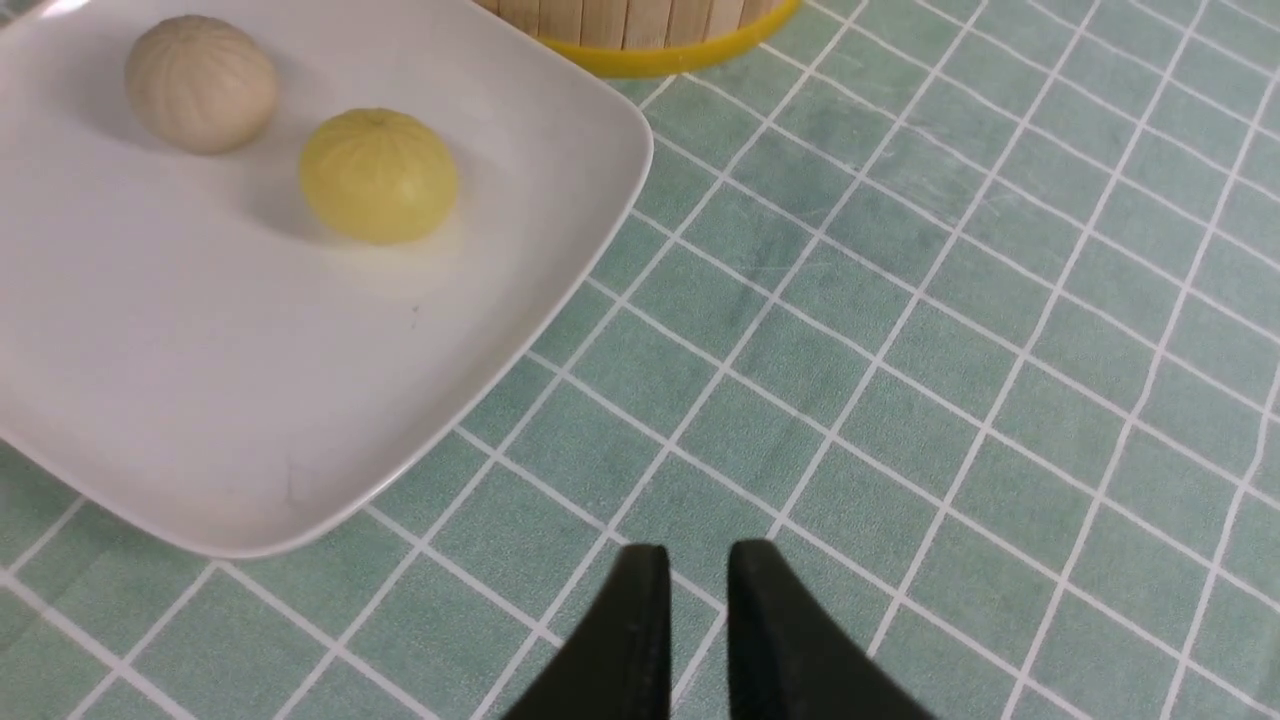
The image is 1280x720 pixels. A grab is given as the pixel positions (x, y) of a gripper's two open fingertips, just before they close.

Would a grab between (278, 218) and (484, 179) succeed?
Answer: Yes

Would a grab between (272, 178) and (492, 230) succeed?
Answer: Yes

